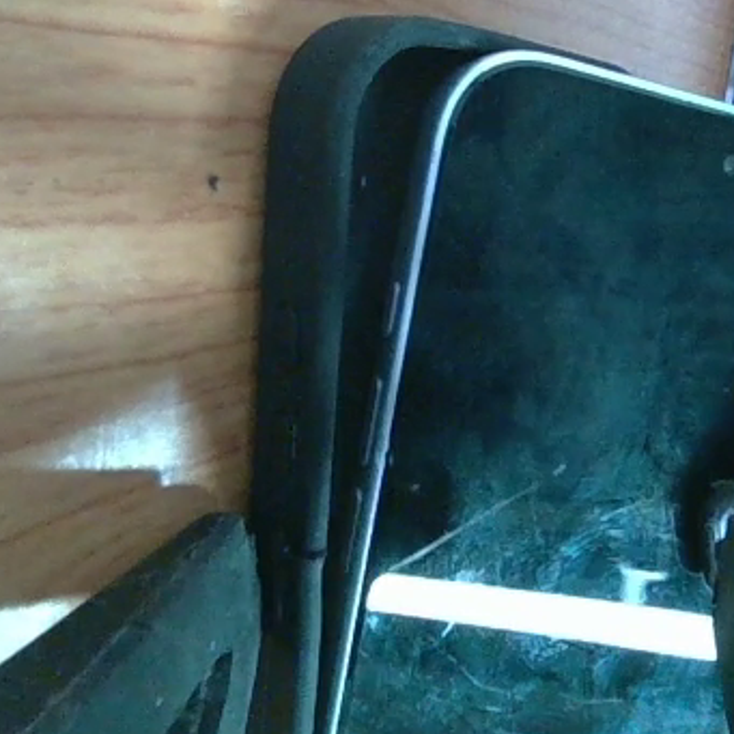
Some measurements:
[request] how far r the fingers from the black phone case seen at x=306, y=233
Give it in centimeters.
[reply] 4.2
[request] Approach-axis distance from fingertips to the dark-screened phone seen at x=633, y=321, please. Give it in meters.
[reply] 0.030
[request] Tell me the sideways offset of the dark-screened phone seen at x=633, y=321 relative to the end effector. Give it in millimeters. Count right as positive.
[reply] 20
